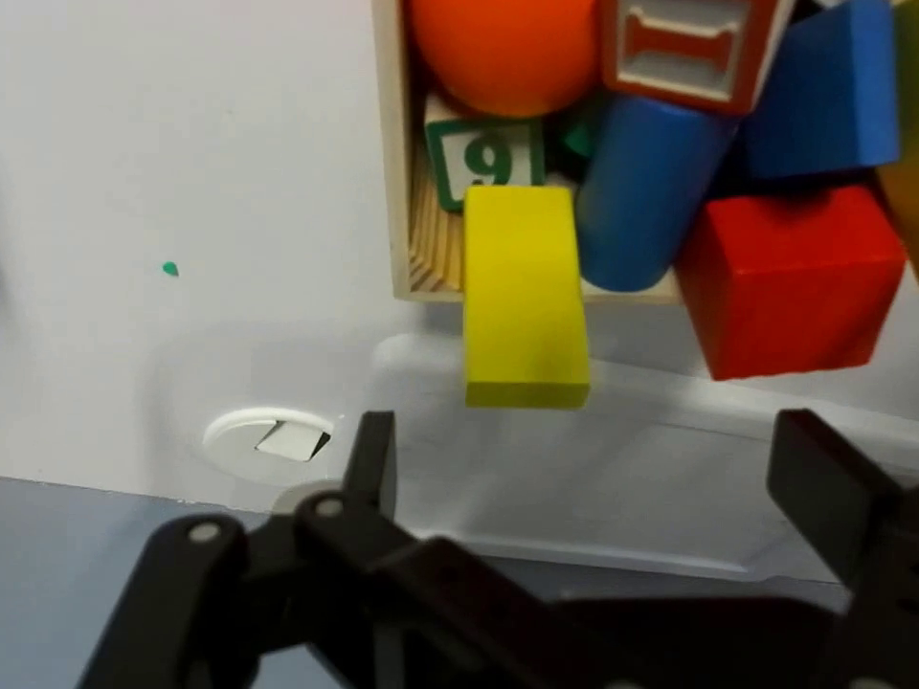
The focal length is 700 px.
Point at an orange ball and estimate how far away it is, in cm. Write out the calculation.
Pixel: (507, 49)
Edge pixels: (424, 58), (598, 58)
Span in pixels = 598 - 424 = 174 px
Physical span ≈ 3.6 cm
Depth = focal length * physical span / span in pixels = 700 * 3.6 / 174 = 14.5 cm
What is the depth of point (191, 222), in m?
0.25
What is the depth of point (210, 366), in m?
0.32
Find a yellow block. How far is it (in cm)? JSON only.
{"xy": [524, 317], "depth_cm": 17.0}
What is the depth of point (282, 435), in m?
0.36
